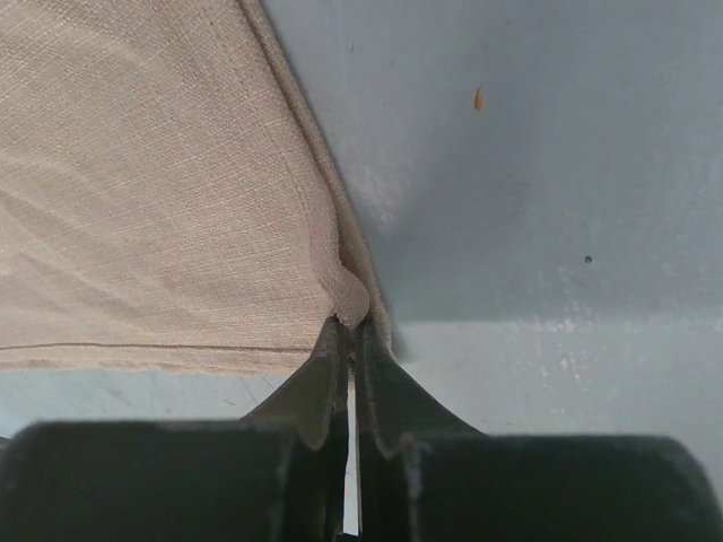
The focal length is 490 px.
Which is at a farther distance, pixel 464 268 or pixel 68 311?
pixel 68 311

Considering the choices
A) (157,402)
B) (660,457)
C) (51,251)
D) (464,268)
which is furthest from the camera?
(157,402)

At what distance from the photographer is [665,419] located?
0.131m

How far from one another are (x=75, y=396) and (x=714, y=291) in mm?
342

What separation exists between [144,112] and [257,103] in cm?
3.8

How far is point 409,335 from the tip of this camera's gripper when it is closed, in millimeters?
18

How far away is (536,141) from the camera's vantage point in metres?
0.098

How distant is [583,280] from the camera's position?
0.114 meters

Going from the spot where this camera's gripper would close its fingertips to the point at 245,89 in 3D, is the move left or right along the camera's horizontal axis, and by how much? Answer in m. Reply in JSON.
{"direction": "left", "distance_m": 0.025}

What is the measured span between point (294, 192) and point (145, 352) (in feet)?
0.455

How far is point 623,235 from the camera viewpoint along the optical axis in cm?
10.3

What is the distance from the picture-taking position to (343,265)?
0.139 metres

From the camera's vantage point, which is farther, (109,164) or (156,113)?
(109,164)

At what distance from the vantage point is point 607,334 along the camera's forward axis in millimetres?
121

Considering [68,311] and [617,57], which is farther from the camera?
[68,311]

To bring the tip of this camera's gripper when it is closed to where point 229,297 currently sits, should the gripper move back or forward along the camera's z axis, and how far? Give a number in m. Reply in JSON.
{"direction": "forward", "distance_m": 0.019}

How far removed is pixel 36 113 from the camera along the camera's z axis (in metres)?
0.150

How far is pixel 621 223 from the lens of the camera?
0.102 meters

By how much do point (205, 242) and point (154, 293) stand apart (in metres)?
0.047

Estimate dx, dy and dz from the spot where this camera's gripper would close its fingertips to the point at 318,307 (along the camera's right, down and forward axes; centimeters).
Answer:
(-1.1, -0.5, 0.4)

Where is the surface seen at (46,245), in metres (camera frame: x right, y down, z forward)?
(-0.129, -0.010, 0.197)

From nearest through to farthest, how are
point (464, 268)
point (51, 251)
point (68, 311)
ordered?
point (464, 268)
point (51, 251)
point (68, 311)

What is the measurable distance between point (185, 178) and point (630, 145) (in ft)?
0.372

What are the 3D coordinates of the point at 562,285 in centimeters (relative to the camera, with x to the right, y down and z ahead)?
(4.8, 0.3, 11.7)

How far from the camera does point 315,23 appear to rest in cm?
10.0

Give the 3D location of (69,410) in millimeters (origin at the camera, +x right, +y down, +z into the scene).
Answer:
(-204, 98, 336)

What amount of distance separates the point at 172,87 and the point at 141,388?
188 millimetres
